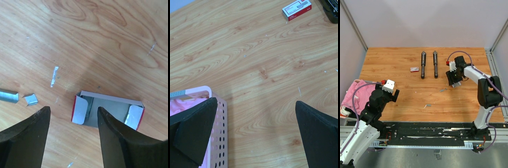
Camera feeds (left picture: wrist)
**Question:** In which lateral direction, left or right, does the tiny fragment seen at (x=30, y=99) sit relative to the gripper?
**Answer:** Left!

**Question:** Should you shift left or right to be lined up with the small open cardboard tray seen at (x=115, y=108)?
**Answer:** Looks like right.

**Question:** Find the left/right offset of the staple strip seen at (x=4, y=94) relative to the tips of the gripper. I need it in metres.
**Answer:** 0.087 m to the left, more or less.

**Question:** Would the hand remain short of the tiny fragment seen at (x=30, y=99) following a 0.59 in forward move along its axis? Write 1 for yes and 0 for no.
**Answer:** 1

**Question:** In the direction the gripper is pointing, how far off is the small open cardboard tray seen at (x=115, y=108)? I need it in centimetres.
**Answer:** 1.1 cm forward.

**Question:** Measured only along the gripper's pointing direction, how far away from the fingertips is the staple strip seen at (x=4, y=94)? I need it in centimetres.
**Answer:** 3.3 cm forward.

